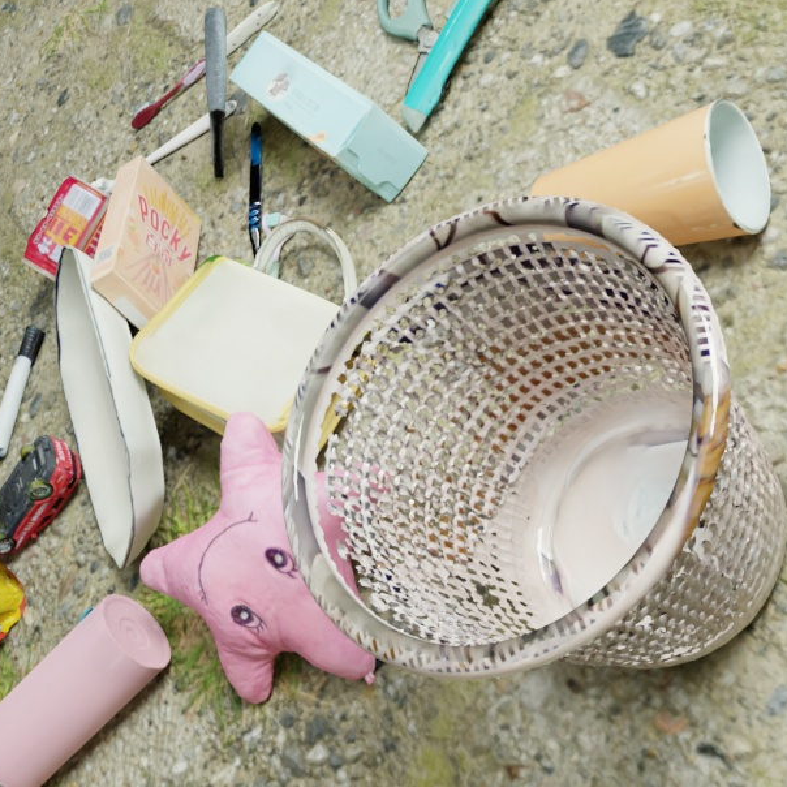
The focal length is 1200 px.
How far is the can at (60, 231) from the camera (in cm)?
110.2
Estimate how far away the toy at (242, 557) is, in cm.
76.5
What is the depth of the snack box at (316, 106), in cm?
92.9
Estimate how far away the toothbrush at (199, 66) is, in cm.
112.2
